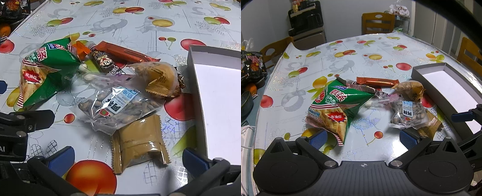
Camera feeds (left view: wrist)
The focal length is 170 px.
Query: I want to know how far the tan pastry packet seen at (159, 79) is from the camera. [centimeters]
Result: Around 19.6 centimeters.
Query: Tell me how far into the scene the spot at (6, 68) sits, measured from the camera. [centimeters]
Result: Roughly 35.9 centimeters from the viewpoint.
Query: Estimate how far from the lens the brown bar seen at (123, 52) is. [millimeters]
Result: Its depth is about 293 millimeters.
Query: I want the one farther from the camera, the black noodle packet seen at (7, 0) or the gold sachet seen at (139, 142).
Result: The black noodle packet is further.
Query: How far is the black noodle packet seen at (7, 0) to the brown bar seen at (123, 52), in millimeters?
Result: Around 553 millimeters, point to point.
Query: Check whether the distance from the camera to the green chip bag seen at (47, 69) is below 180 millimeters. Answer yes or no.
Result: No.
